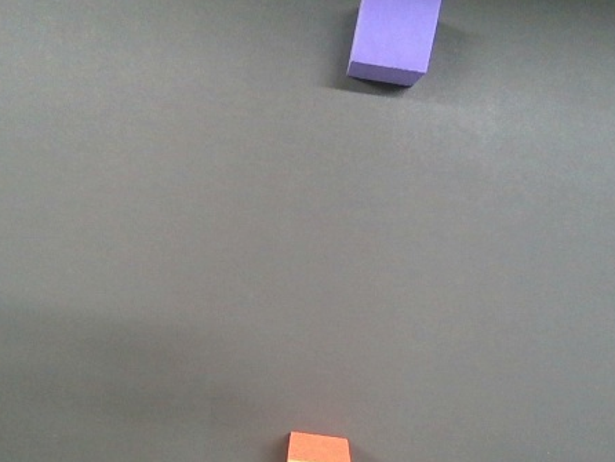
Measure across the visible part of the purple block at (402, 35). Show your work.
Actual span ≈ 6.2 cm
Edge pixels: (357, 27), (432, 41)
Apparent span = √((432 − 357)² + (41 − 27)²) = 76 px
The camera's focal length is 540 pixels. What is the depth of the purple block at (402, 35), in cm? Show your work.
Depth = focal length × actual span ÷ apparent span = 540 × 6.2 ÷ 76 = 44.1 cm
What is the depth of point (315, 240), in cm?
51.7
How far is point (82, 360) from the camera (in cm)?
56.2
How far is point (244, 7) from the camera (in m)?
0.481
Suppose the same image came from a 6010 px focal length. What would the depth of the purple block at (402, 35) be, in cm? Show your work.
Depth = focal length × actual span ÷ apparent span = 6010 × 6.2 ÷ 76 = 490.3 cm
